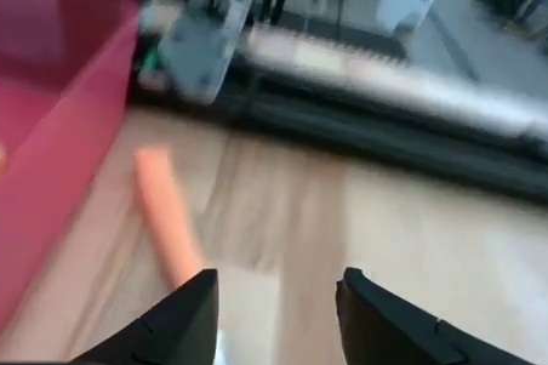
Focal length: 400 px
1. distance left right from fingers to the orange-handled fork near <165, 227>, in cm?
4.6 cm to the left
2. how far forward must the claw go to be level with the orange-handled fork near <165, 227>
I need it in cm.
Roughly 8.3 cm
